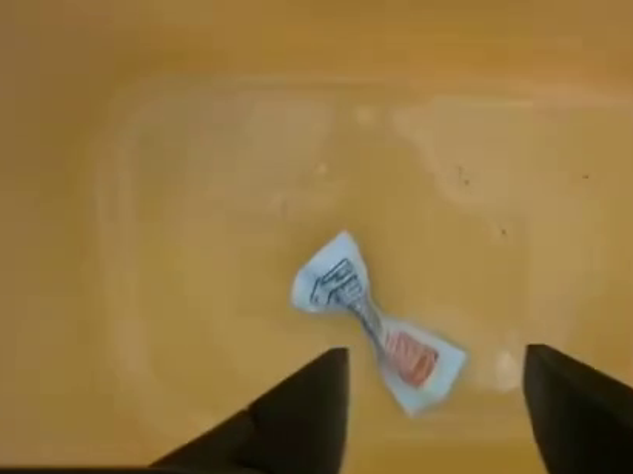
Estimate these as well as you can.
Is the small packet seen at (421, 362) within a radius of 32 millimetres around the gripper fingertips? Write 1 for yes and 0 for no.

0

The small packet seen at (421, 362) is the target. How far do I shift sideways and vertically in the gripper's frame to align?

right by 1 millimetre; down by 31 millimetres

